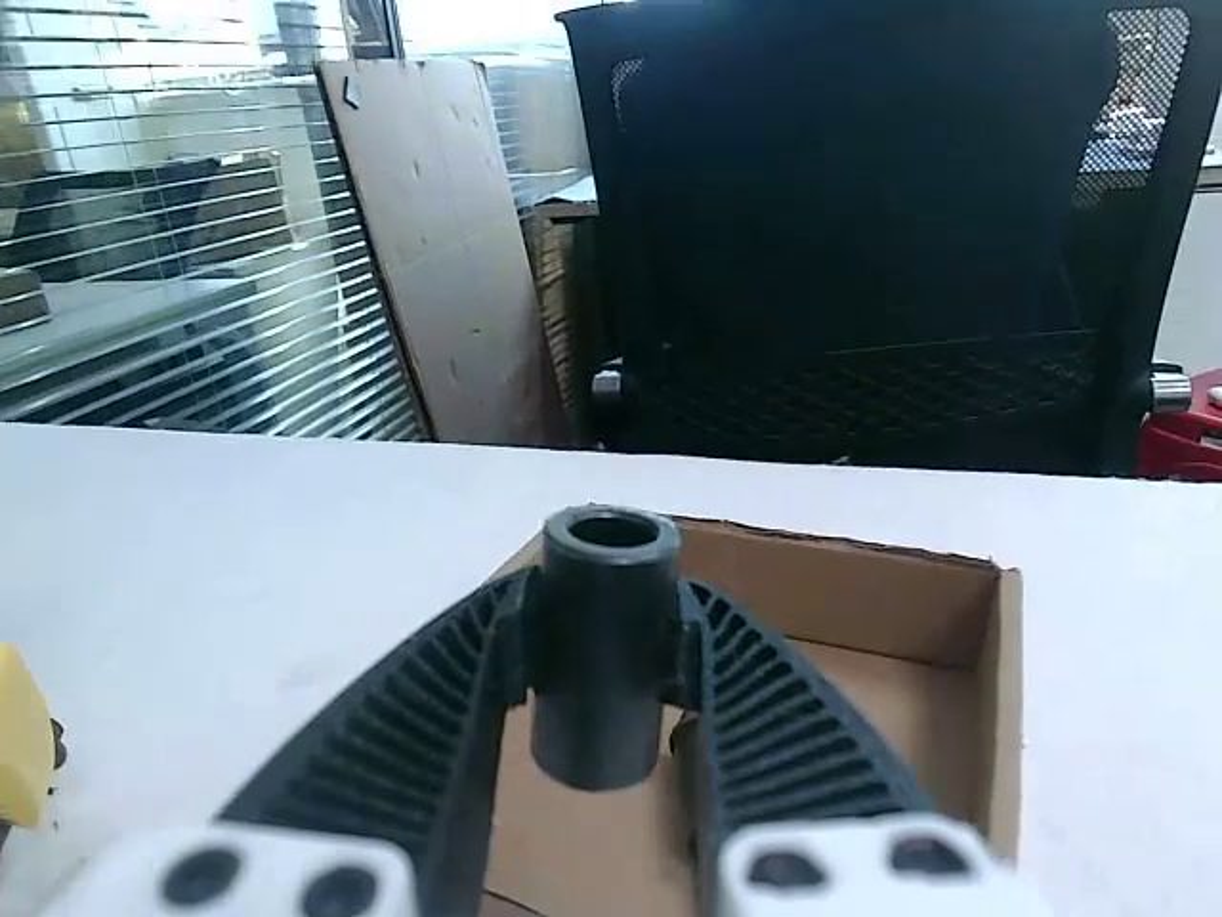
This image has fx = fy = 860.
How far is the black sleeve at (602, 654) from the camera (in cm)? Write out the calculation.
Physical size ≈ 4.1 cm
Endpoints: (592, 789), (613, 507)
Apparent size = √((613 − 592)² + (789 − 507)²) = 283 px
Depth = focal length × physical size / apparent size = 860 × 4.1 / 283 = 12.5 cm
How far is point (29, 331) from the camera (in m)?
0.873
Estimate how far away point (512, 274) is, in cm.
137.8
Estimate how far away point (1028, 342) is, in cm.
69.5
